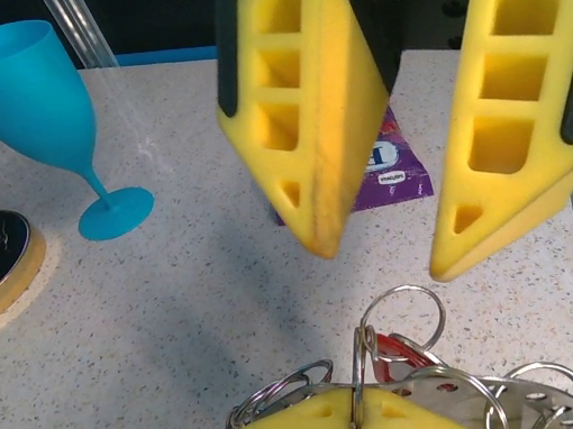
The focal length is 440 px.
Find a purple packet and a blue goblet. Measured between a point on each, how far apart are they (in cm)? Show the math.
Purple packet: pixel (397, 178), depth ≈ 37.5 cm
Blue goblet: pixel (42, 109), depth ≈ 31.3 cm
Difference across the image ≈ 26.6 cm
Depth difference = 37.5 - 31.3 = 6.2 cm
Total distance = √(difference across the image² + depth difference²) = √(26.6² + 6.2²) = 27.3 cm
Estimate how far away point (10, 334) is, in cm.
34.6
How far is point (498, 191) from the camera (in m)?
0.081
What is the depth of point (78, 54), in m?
0.713
